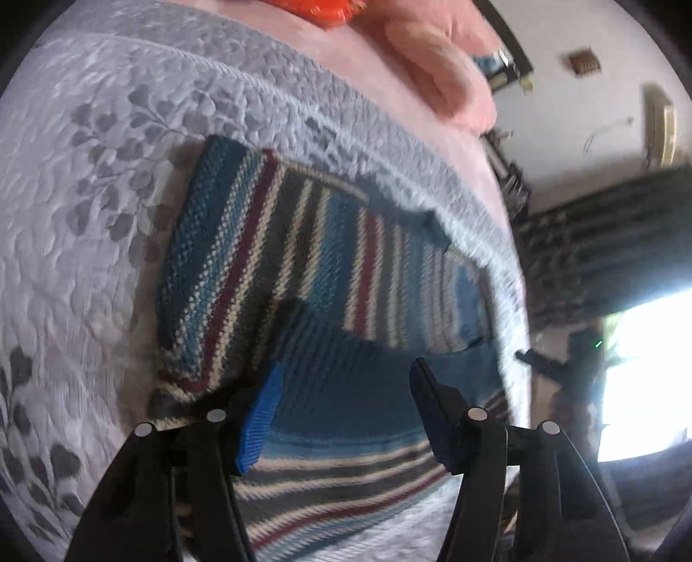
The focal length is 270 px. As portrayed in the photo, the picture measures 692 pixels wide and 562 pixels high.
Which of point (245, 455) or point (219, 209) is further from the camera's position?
point (219, 209)

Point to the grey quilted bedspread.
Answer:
(87, 216)

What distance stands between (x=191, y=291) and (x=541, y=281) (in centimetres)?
270.7

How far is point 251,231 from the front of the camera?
0.169 meters

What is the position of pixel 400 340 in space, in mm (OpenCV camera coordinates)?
(53, 44, 252)

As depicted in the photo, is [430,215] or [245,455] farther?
[430,215]

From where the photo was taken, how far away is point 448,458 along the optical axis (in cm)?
6.7

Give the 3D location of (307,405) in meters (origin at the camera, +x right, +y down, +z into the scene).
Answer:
(-0.026, 0.076, 0.172)

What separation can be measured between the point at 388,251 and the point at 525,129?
218.0 centimetres

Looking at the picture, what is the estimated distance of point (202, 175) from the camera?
0.481ft

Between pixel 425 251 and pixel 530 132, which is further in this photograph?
pixel 530 132

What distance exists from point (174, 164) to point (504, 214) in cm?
102.2

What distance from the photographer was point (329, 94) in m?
0.284

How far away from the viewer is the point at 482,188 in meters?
0.676

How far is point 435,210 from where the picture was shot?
39.9 cm

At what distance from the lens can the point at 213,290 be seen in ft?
0.463

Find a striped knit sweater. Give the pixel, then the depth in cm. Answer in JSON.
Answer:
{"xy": [312, 260], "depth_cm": 19.9}

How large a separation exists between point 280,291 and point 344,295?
57mm

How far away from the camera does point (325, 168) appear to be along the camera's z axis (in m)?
0.244
